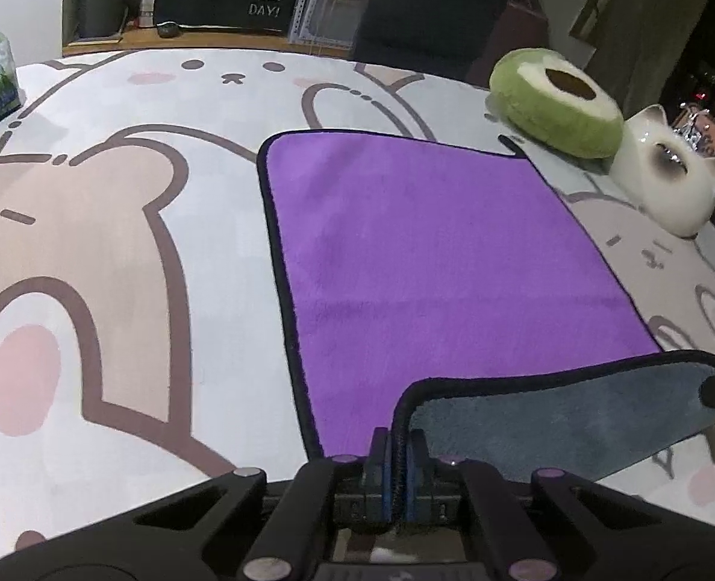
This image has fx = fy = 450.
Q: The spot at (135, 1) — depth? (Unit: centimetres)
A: 156.7 centimetres
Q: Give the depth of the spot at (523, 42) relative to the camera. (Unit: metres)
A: 1.701 metres
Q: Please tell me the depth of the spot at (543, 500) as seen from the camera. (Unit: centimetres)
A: 7.8 centimetres
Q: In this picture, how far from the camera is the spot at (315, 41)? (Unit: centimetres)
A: 180.4 centimetres
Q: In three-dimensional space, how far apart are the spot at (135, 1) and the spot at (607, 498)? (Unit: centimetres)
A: 230.8 centimetres
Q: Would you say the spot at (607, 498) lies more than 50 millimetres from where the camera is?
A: Yes
